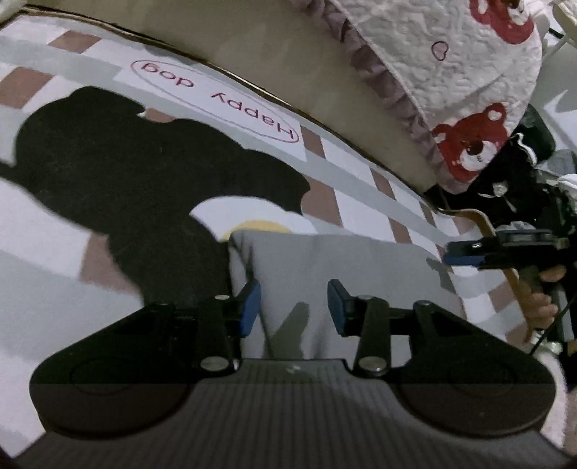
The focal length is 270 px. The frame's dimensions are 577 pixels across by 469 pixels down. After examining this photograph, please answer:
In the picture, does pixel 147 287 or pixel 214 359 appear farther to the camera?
pixel 147 287

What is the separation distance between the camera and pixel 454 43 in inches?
13.01

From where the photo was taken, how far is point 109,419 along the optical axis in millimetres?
36

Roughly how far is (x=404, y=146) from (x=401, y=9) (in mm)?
314

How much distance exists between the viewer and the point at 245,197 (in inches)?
10.78

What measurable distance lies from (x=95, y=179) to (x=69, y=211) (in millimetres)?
39

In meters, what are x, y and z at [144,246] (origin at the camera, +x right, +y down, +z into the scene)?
(-0.110, 0.015, 0.181)

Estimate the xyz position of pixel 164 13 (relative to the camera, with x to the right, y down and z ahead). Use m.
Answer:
(-0.194, -0.327, 0.281)

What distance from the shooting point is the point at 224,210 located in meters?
0.249

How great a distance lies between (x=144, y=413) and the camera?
0.133 ft

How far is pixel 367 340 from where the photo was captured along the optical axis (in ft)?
0.236

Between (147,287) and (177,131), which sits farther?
(177,131)

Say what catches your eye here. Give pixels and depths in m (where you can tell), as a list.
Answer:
- black cartoon dog (119, 180): 0.192 m
- grey garment (335, 267)
- checked mat (151, 295)

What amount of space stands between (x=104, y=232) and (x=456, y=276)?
696 mm

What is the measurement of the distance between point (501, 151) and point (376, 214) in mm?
517

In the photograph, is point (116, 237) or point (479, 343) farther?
point (116, 237)

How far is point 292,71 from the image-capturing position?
1.321 feet

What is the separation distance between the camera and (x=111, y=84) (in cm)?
22.9
